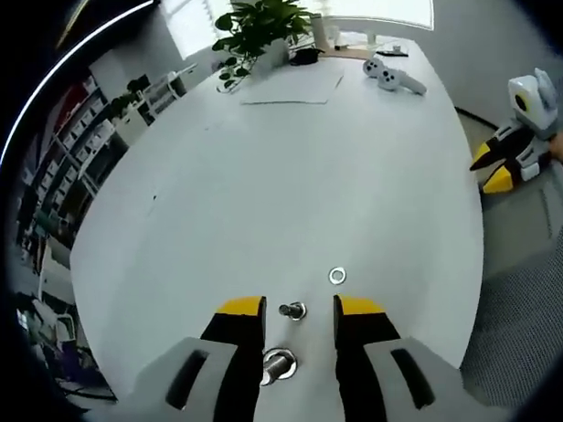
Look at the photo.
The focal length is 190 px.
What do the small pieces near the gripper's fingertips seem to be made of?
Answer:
Shiny metal
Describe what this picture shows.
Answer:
A gripper with yellow-tipped fingers is over a white table with small metal pieces near it, while a plant, a sheet of paper and a white controller sit at the far end and another gripper is visible at the right.
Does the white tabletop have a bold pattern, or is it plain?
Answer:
It is plain and smooth.
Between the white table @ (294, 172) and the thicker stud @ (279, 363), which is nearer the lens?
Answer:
thicker stud
